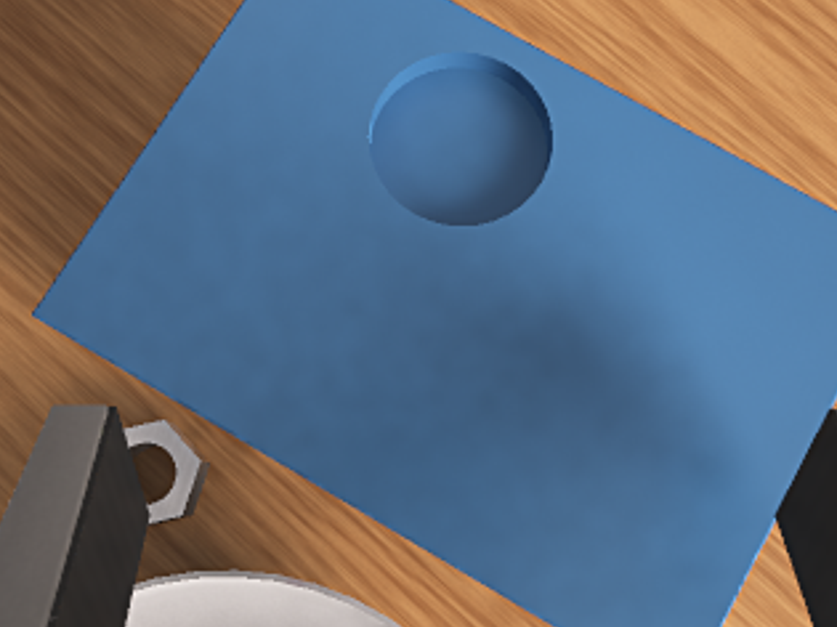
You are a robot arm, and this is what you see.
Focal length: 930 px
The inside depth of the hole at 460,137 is 0.005 metres.
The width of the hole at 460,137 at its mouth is 0.028 metres.
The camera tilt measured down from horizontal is 78°.
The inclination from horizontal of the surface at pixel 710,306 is 0°.
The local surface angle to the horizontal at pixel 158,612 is 56°.
